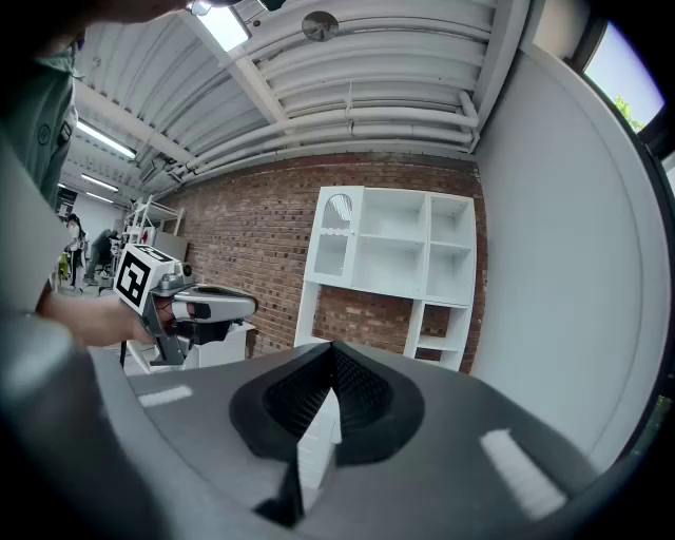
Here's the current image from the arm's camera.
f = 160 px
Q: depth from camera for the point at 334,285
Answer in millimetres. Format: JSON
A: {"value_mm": 953}
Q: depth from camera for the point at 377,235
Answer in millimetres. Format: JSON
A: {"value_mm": 934}
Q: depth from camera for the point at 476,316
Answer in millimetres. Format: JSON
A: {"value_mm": 973}
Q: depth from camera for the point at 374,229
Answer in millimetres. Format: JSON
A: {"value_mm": 1176}
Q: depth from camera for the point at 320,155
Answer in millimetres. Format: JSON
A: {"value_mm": 1509}
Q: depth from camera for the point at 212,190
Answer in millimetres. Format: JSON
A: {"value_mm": 1987}
